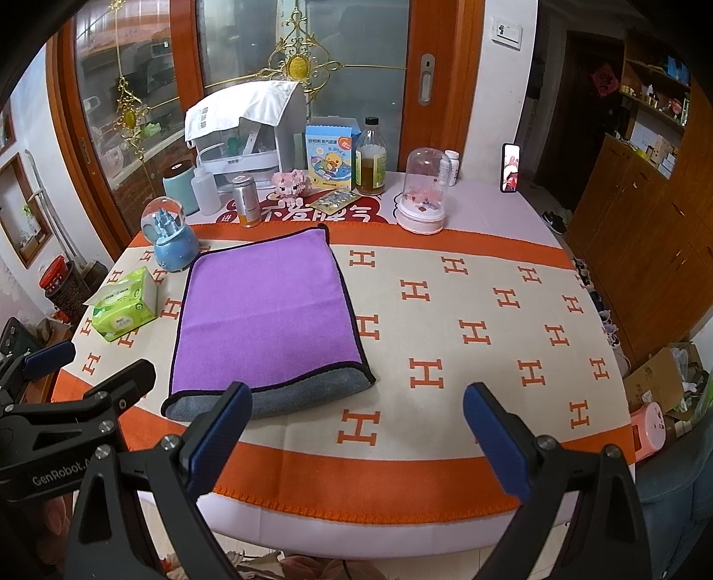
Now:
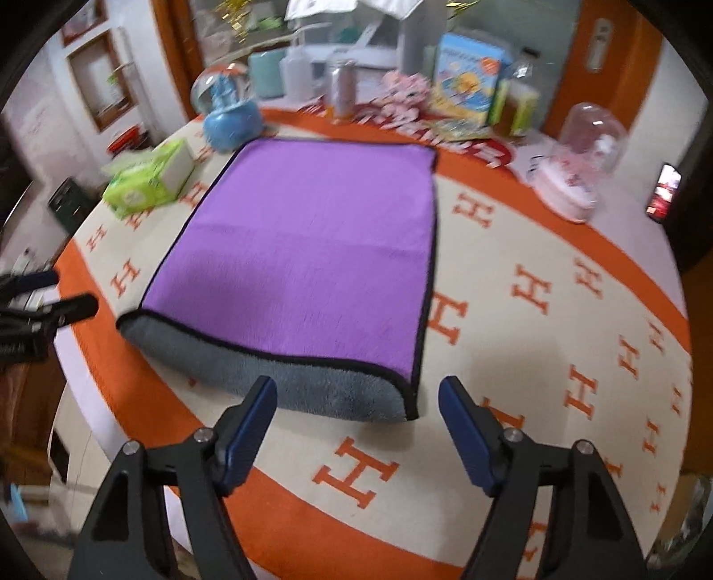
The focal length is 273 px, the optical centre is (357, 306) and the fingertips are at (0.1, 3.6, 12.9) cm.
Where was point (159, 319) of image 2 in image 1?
[196, 394]
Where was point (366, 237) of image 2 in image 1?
[303, 301]
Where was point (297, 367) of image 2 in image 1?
[299, 382]
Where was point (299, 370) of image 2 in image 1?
[301, 384]
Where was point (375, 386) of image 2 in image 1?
[346, 372]
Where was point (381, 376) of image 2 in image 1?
[346, 366]
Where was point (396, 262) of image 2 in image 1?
[326, 309]
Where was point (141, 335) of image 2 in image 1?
[186, 410]
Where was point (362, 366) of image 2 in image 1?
[334, 366]
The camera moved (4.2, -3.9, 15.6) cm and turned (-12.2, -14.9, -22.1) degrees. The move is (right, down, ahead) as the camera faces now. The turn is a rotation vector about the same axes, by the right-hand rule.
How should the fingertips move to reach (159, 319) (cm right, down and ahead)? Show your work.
Same point in image 1: (196, 394)
Lens distortion: significant, but it mostly cancels in the depth
Corrected for the turn = (196, 394) rotated by (12.2, 14.9, 22.1) degrees = (274, 283)
Parallax in x = 274 - 159 = 115 px
Pixels from centre = 274 - 357 = -83 px
Depth = (focal length * move right - pixels from centre * move ahead) / parallax = (273 * 4.2 - (-83) * 15.6) / 115 = (1146.6 - (-1294.8)) / 115 = 2441.4 / 115 = 21.2 cm
Right of the camera ~ -19.0 cm
Down from the camera ~ 1.2 cm
Offset = (right, down, depth) - fingertips = (-19.0, 1.2, 21.2) - (0.1, 3.6, 12.9) = (-19.1, -2.4, 8.3) cm
If I closed now, would that point be between the fingertips? no
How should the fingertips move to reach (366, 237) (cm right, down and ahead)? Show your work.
Same point in image 1: (303, 301)
Lens distortion: small
Corrected for the turn = (303, 301) rotated by (12.2, 14.9, 22.1) degrees = (390, 237)
Parallax in x = 390 - 366 = 24 px
Pixels from centre = 390 - 357 = 33 px
Depth = (focal length * move right - pixels from centre * move ahead) / parallax = (273 * 4.2 - 33 * 15.6) / 24 = (1146.6 - 514.8) / 24 = 631.8 / 24 = 26.3 cm
Right of the camera ~ 0.9 cm
Down from the camera ~ -6.8 cm
Offset = (right, down, depth) - fingertips = (0.9, -6.8, 26.3) - (0.1, 3.6, 12.9) = (0.8, -10.4, 13.4) cm
If I closed now, would that point be between the fingertips? no
